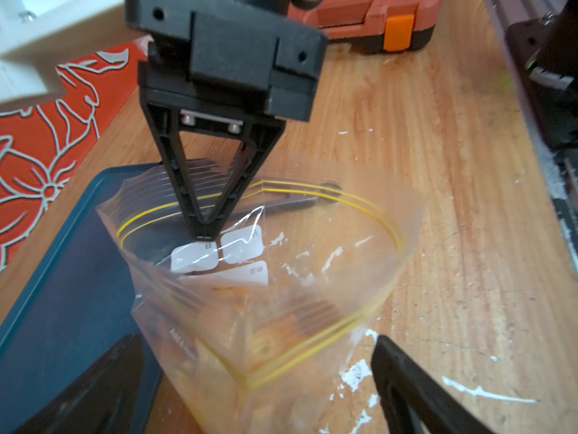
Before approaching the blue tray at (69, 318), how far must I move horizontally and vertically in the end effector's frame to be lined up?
left: 236 mm / down: 163 mm
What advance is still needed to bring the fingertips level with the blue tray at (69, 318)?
151 mm
